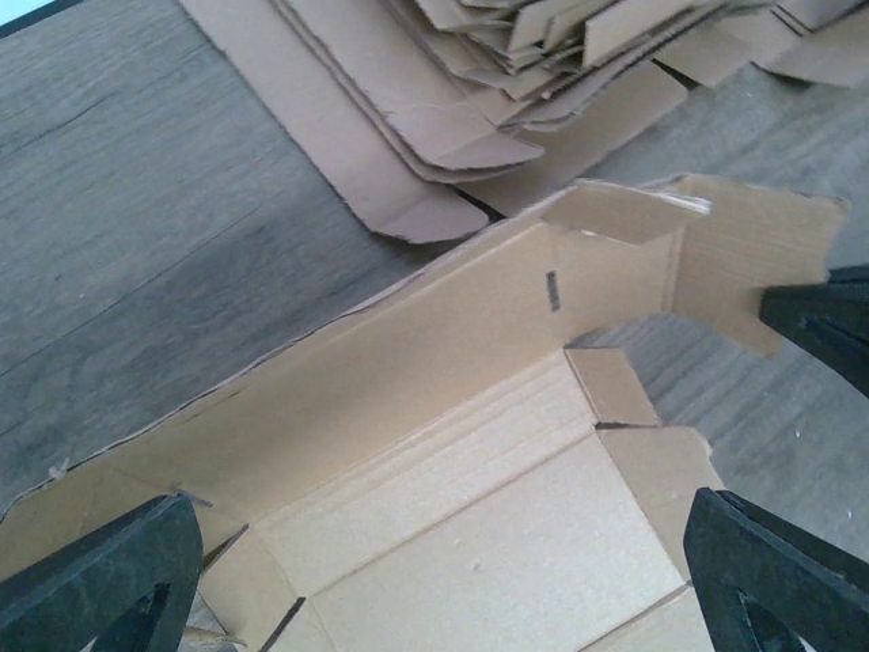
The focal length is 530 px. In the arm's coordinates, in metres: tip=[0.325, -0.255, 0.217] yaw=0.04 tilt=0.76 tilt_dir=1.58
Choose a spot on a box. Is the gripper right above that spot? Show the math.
Box: at (463, 482)
Where the gripper would land: (433, 514)
Error right in the picture ≈ 0.016 m
Error up in the picture ≈ 0.016 m
Picture right, in the arm's axes = (cos(yaw), sin(yaw)) = (cos(0.04), sin(0.04)) = (0.999, 0.040)
Picture up, in the arm's axes = (-sin(yaw), cos(yaw)) = (-0.040, 0.999)
Move = error right · picture right + error up · picture up = 0.016 · (0.999, 0.040) + 0.016 · (-0.040, 0.999) = (0.015, 0.017) m
New position = tip + move = (0.325, -0.255) + (0.015, 0.017) = (0.340, -0.238) m
Length of the move = √(0.015² + 0.017²) = 0.023 m
Lined up (within 0.02 m)? 0.023 ≥ 0.02, so no
